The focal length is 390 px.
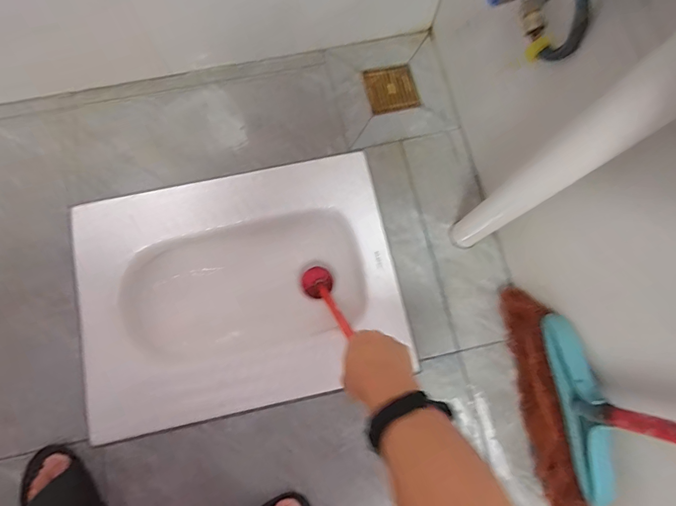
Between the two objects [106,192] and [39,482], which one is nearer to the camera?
[39,482]

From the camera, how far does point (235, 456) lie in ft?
2.026

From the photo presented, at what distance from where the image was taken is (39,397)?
63.6 centimetres

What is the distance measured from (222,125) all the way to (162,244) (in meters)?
0.255

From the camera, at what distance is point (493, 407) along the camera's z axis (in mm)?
649

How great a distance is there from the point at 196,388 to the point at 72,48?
2.229 ft

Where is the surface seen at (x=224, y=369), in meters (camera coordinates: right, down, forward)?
(-0.193, 0.200, 0.660)

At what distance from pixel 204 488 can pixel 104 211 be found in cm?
50.6

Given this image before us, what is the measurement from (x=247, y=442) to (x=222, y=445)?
39 millimetres

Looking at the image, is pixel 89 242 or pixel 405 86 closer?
pixel 89 242

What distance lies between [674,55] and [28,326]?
0.888m

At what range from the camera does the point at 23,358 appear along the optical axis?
2.130 ft

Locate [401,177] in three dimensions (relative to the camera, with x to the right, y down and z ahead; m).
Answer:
(0.121, -0.144, 0.742)

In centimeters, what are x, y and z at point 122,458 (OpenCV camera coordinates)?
(-34.1, 32.6, 61.2)

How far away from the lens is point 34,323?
656mm

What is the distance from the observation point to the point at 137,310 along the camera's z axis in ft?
2.257

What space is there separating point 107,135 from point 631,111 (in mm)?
804

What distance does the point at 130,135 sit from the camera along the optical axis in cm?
73.5

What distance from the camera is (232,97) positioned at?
29.90 inches

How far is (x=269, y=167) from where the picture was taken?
0.734 meters
